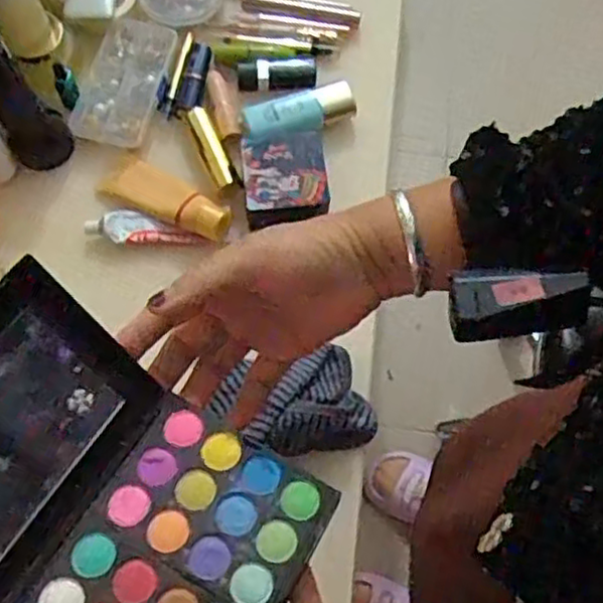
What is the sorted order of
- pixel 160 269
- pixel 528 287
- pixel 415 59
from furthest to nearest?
1. pixel 415 59
2. pixel 160 269
3. pixel 528 287

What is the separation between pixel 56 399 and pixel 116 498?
5.7 centimetres

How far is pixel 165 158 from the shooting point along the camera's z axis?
60.6 cm

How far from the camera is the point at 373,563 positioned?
4.114ft

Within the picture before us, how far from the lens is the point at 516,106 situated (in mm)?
1863

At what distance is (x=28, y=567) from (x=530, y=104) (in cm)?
180.3

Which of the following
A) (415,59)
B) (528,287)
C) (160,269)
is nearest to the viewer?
(528,287)

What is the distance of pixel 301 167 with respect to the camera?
1.887ft

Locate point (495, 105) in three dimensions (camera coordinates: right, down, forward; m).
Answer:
(0.518, -0.524, 1.830)

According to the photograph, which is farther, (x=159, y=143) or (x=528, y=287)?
(x=159, y=143)

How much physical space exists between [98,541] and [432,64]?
158.3cm

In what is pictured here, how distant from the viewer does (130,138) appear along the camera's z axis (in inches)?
23.82

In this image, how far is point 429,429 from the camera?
130.2 cm

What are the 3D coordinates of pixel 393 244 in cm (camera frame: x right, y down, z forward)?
(5.0, -3.1, 37.8)

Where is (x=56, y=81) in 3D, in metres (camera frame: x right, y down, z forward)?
(-0.206, -0.186, 0.587)

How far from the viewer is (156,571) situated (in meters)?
0.340

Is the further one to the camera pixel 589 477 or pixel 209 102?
pixel 209 102

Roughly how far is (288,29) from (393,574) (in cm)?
95.4

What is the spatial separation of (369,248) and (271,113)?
27.4 cm

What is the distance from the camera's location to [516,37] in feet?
5.991

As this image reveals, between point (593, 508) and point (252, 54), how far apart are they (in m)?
0.471

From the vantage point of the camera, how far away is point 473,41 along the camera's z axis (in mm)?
1774

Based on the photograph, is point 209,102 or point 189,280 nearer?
point 189,280
